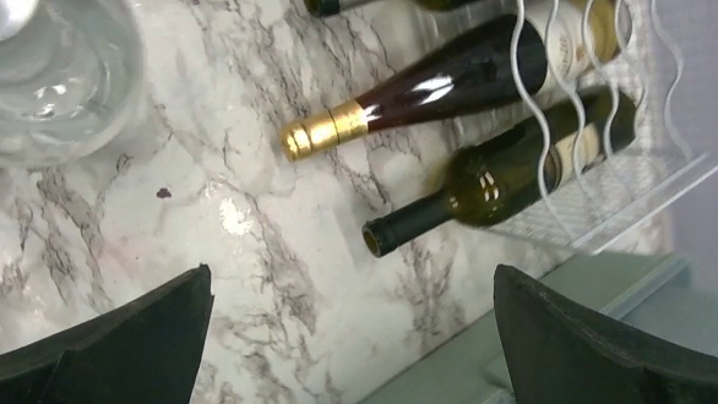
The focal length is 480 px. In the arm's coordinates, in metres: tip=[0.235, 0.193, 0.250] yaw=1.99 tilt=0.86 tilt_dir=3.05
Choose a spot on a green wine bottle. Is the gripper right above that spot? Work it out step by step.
Green wine bottle: at (490, 178)
Going straight down, the gripper lands at: (207, 202)
Error right in the picture ~ 0.216 m
Error up in the picture ~ 0.011 m
Picture right, in the arm's axes = (cos(yaw), sin(yaw)) = (cos(1.99), sin(1.99)) = (-0.407, 0.913)
Picture up, in the arm's axes = (-sin(yaw), cos(yaw)) = (-0.913, -0.407)
Move = error right * picture right + error up * picture up = 0.216 * (-0.407, 0.913) + 0.011 * (-0.913, -0.407) = (-0.098, 0.193) m
Target = tip + move = (0.235, 0.193) + (-0.098, 0.193) = (0.137, 0.386) m
Distance to move = sqrt((-0.098)**2 + 0.193**2) = 0.216 m
Lined up (within 0.02 m)? 0.216 >= 0.02, so no
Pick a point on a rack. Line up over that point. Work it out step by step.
Rack: at (675, 64)
Going straight down, the gripper lands at: (207, 202)
Error right in the picture ~ 0.401 m
Error up in the picture ~ 0.108 m
Picture right, in the arm's axes = (cos(yaw), sin(yaw)) = (cos(1.99), sin(1.99)) = (-0.407, 0.913)
Picture up, in the arm's axes = (-sin(yaw), cos(yaw)) = (-0.913, -0.407)
Move = error right * picture right + error up * picture up = 0.401 * (-0.407, 0.913) + 0.108 * (-0.913, -0.407) = (-0.262, 0.322) m
Target = tip + move = (0.235, 0.193) + (-0.262, 0.322) = (-0.027, 0.515) m
Distance to move = sqrt((-0.262)**2 + 0.322**2) = 0.415 m
Lined up before the move (within 0.02 m)? 0.415 >= 0.02, so no
